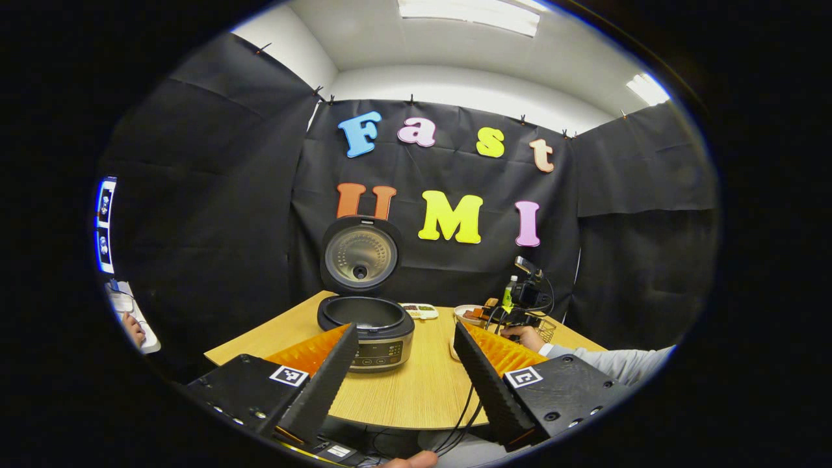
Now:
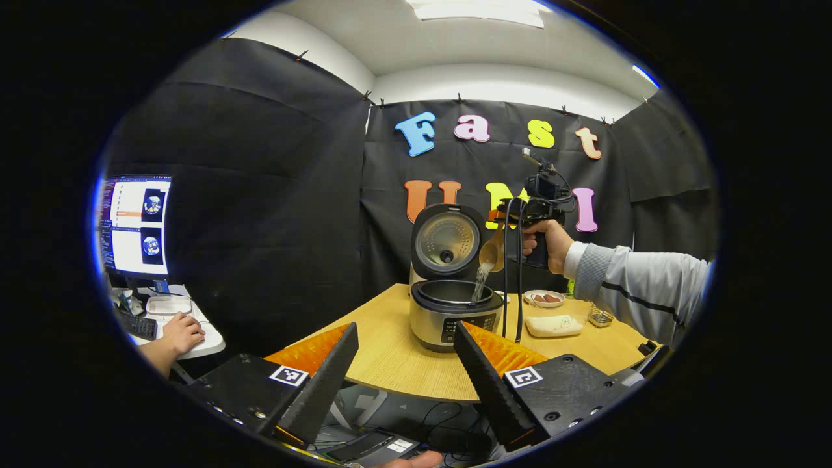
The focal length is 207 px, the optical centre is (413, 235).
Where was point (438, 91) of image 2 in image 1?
[393, 91]
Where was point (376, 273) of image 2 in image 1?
[303, 278]
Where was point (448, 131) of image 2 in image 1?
[391, 133]
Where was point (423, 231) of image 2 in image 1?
[333, 243]
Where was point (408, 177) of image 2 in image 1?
[342, 180]
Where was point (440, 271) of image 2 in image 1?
[352, 286]
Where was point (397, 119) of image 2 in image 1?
[342, 118]
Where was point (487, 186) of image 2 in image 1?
[424, 193]
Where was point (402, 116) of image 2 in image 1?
[348, 115]
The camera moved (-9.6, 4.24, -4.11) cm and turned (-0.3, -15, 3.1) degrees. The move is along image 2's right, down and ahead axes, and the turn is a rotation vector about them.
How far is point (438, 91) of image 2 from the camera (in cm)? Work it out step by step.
In image 1: (393, 91)
Lens distortion: too large to triangulate
Depth ≈ 120.8 cm
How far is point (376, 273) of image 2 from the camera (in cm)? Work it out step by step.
In image 1: (303, 278)
Lens distortion: too large to triangulate
Depth ≈ 115.9 cm
